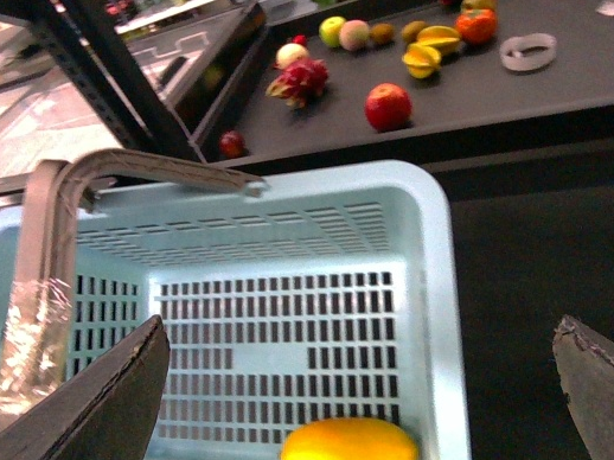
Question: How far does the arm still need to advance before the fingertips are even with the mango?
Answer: ~16.6 centimetres.

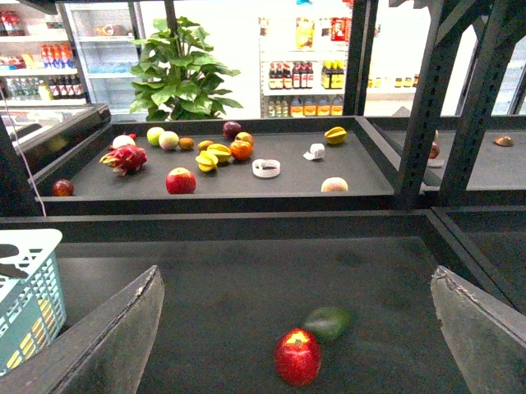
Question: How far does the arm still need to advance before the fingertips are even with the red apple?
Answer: ~23.2 centimetres.

